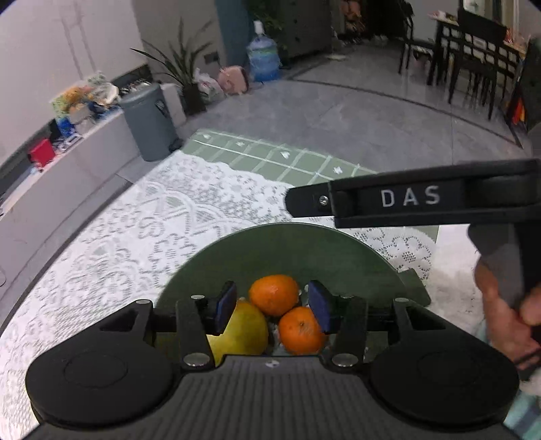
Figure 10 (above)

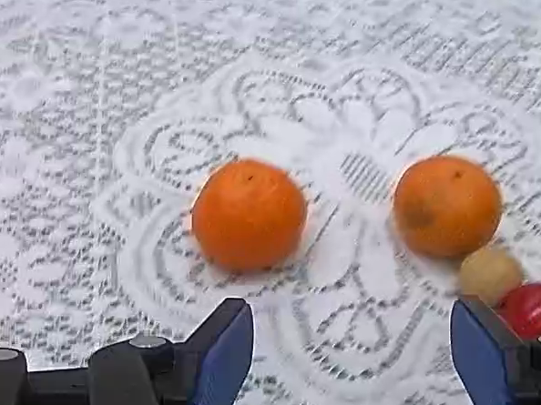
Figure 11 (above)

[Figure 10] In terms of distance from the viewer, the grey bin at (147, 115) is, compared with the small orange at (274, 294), farther.
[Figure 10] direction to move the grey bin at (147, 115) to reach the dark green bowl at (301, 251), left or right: right
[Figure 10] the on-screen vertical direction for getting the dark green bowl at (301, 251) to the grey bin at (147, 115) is up
